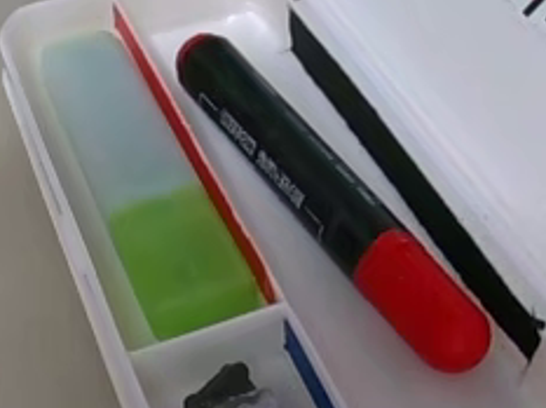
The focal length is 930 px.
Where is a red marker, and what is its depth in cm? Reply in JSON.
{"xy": [336, 207], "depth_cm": 22.3}
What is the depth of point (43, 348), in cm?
21.8
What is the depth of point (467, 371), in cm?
20.9
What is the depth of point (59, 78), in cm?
27.0
